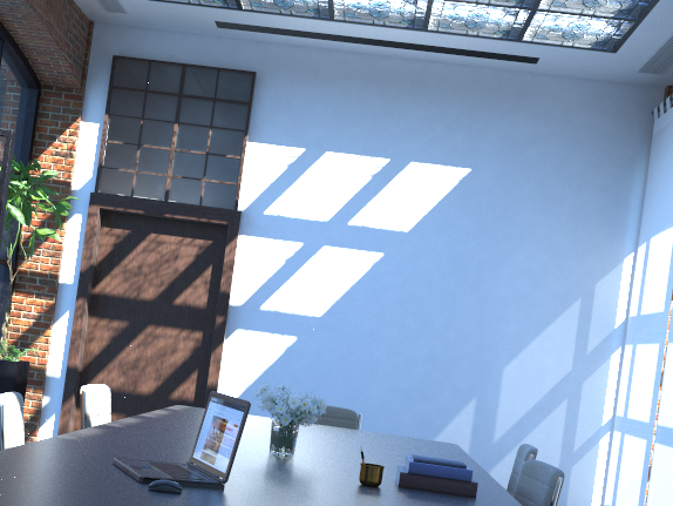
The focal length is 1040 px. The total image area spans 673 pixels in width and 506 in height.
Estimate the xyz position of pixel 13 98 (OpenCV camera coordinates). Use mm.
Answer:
(-2841, -1357, 9169)

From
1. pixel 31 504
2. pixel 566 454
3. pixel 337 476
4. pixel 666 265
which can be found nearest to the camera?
pixel 31 504

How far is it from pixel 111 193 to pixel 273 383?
2284 mm

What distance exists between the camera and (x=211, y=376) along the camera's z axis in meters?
9.28

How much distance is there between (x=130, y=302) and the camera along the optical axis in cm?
951

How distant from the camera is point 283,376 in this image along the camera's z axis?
9351 mm

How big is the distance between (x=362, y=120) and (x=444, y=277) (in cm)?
161

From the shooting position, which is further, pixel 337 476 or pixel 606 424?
pixel 606 424

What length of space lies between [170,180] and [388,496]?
20.8ft

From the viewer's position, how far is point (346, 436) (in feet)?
19.6

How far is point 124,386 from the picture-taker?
371 inches

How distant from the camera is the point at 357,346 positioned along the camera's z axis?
936 cm

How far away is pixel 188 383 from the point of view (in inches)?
371

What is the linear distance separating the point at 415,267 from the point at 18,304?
12.0 ft

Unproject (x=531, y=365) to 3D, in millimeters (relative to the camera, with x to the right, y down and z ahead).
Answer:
(1741, 1008, 9301)

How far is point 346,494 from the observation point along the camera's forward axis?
3.45 m

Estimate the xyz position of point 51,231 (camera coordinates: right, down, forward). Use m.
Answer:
(-2.36, -0.17, 8.56)

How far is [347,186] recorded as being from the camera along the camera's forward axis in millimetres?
9504

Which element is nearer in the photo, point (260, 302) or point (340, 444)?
point (340, 444)

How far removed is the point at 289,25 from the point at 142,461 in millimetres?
6239

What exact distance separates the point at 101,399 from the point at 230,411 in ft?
8.71

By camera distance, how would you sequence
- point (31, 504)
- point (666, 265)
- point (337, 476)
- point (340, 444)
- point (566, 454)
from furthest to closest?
point (566, 454)
point (666, 265)
point (340, 444)
point (337, 476)
point (31, 504)

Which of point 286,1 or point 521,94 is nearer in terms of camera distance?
point 286,1
